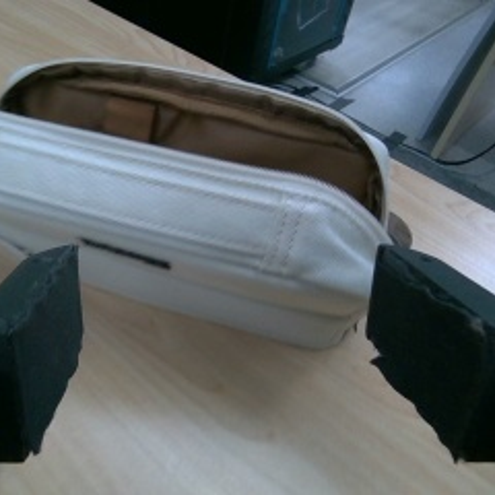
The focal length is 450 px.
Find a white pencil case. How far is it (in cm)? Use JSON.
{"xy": [209, 180], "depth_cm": 18.1}
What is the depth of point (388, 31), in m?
2.13
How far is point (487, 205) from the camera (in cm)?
137.3
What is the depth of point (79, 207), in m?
0.19
